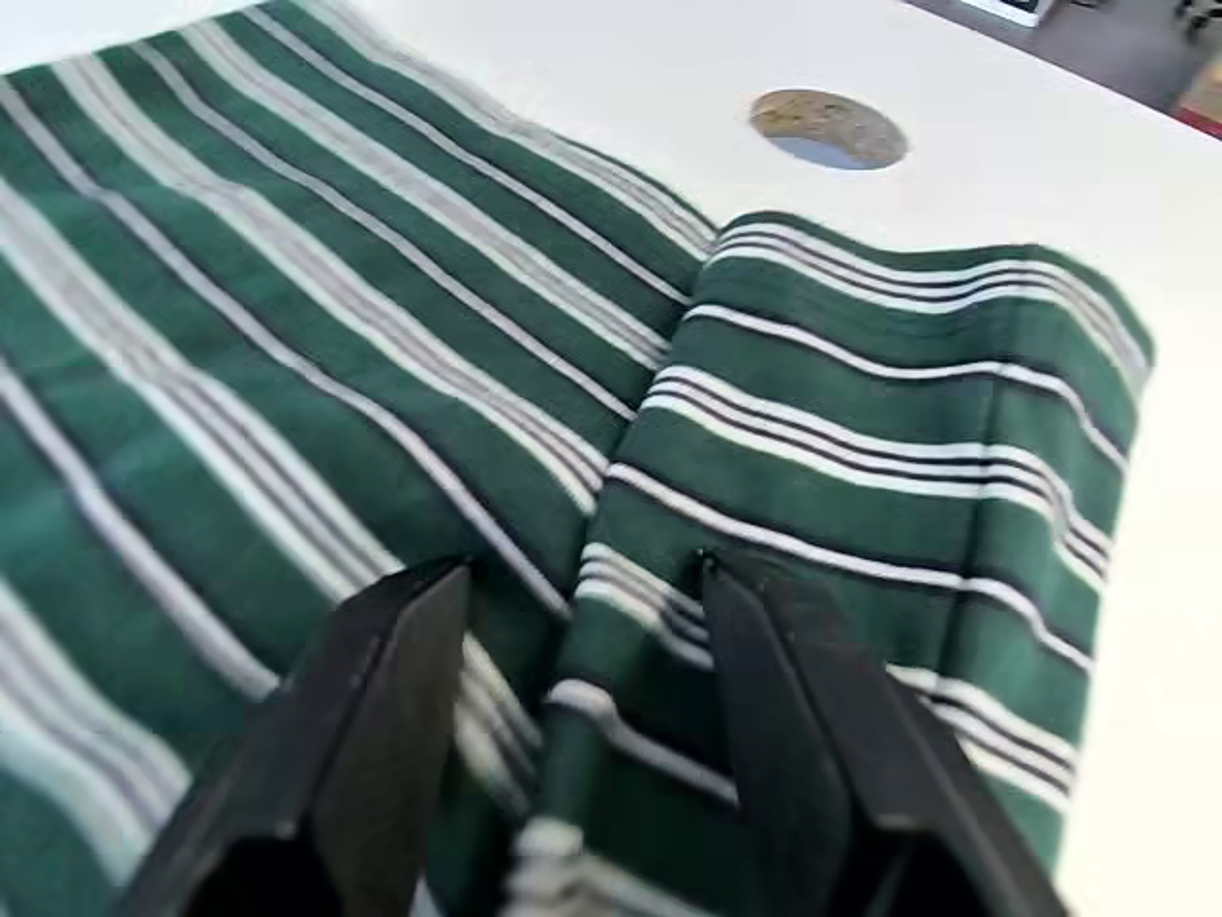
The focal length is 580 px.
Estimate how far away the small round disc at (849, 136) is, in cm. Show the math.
Real size: about 5.6 cm
Edge pixels: (752, 104), (904, 155)
Size in pixels = sqrt((904 - 752)^2 + (155 - 104)^2) = 160 px
Depth = focal length * real size / size in pixels = 580 * 5.6 / 160 = 20.3 cm
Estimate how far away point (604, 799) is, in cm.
8.4
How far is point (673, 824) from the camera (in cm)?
8.3
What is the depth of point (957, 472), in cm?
11.3
